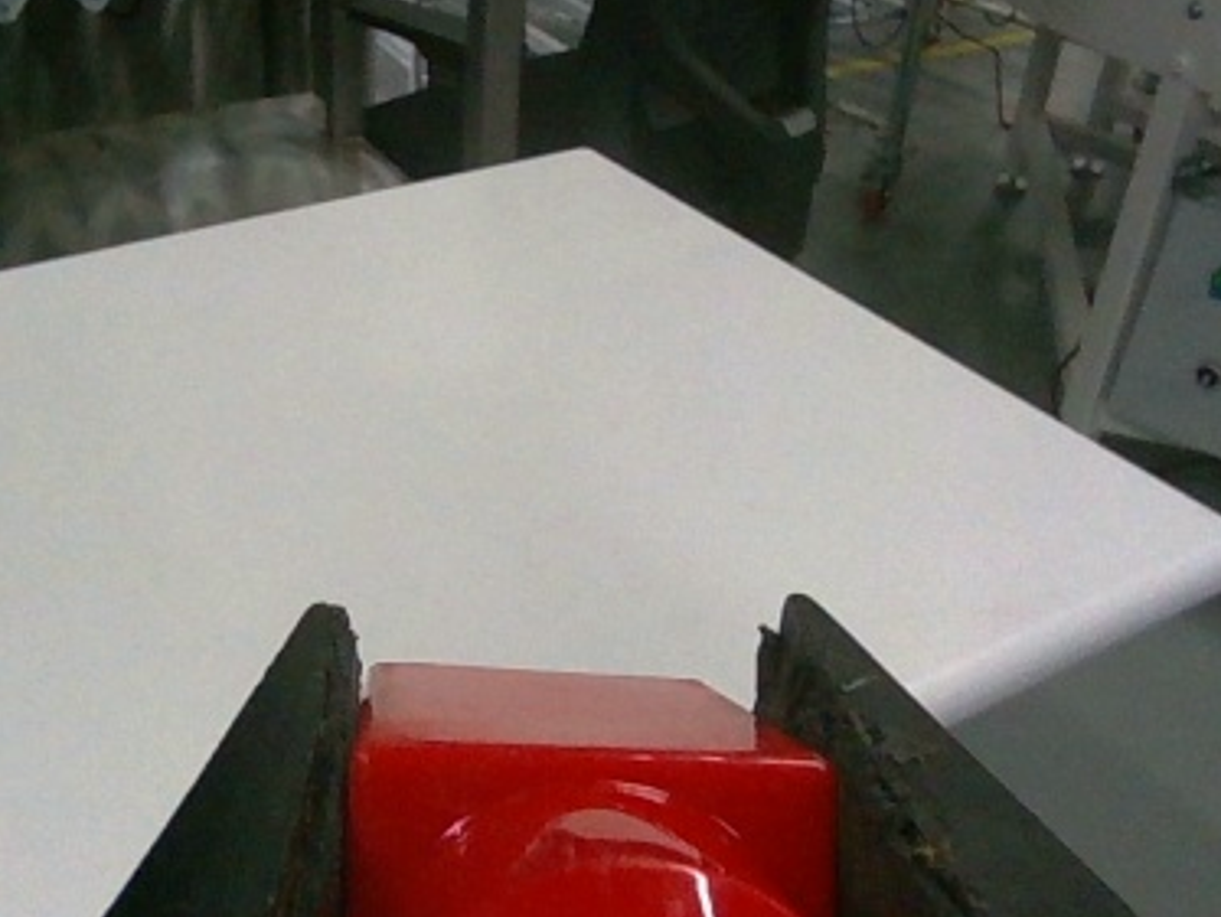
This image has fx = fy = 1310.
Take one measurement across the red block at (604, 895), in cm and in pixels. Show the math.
Actual size ~ 3.2 cm
Endpoints: (350, 895), (837, 895)
Apparent size = 837 - 350 = 487 px
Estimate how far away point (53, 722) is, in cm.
45.7
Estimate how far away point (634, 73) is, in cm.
142.9
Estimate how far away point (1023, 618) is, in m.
0.51
